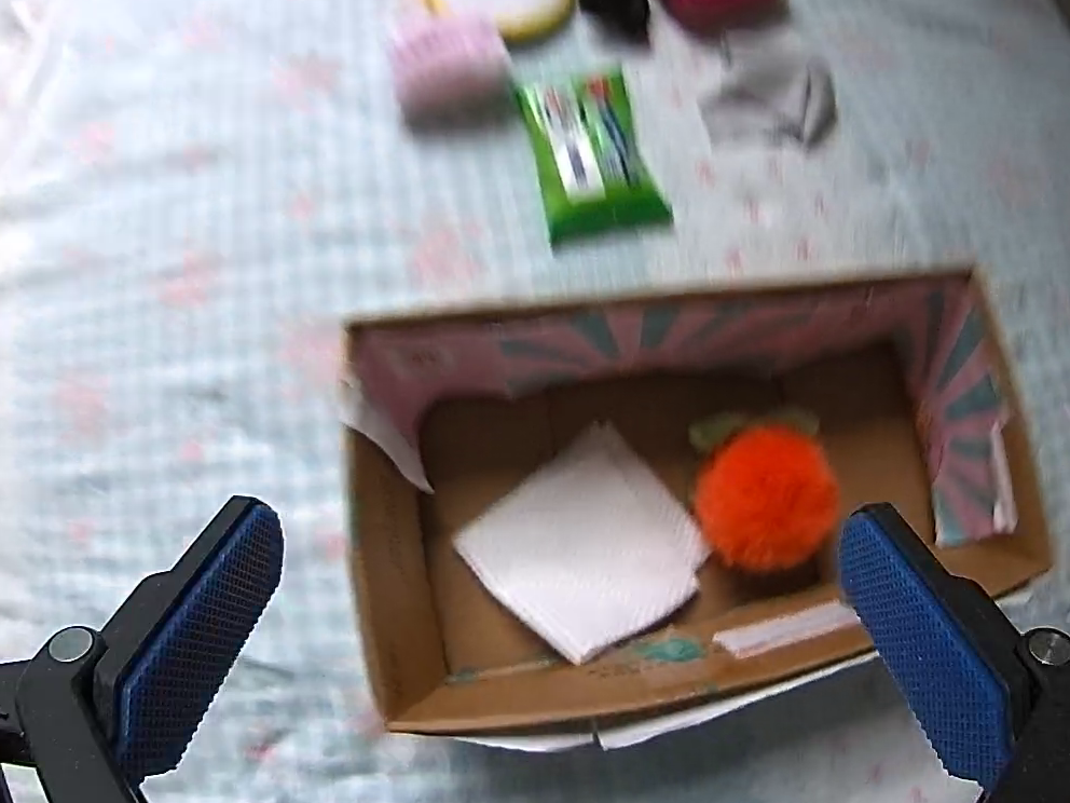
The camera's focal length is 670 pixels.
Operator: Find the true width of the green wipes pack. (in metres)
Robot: My estimate is 0.060 meters.
